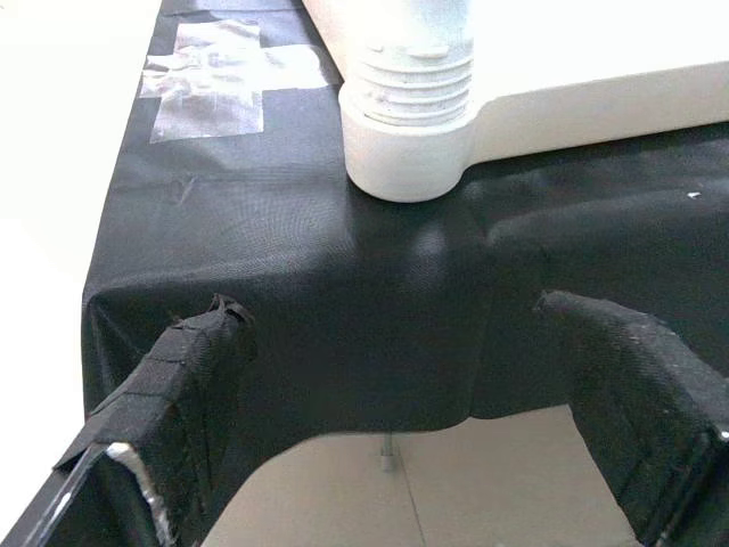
Input: What's the depth of the surface at column 218, row 139 in this frame in mm? Roughly is fine. Write numbers in words.
Output: two hundred sixty-five millimetres
Input: In this picture, how far from the camera is the surface at column 222, row 433 in mm? Roughly is fine. Write numbers in words.
Output: eighty-eight millimetres
Input: Can you estimate how far the surface at column 689, row 524 is from the surface at column 689, row 367 in mm? Roughly is fine. Write numbers in words.
Output: twenty-two millimetres
Input: How far away from the viewer does the surface at column 689, row 367 sit in mm? Roughly is fine. Write numbers in words.
Output: sixty-eight millimetres
Input: Which is the closer of the two, the surface at column 689, row 524 or the surface at column 278, row 244?
Output: the surface at column 689, row 524
Input: Range to the surface at column 468, row 189 in mm? Roughly is fine. Write numbers in words.
Output: two hundred thirty-three millimetres
Input: Please tell me the depth of the surface at column 406, row 225 as seen from the camera. Report lengths in mm. Roughly is fine. Write numbers in words.
Output: two hundred seventeen millimetres
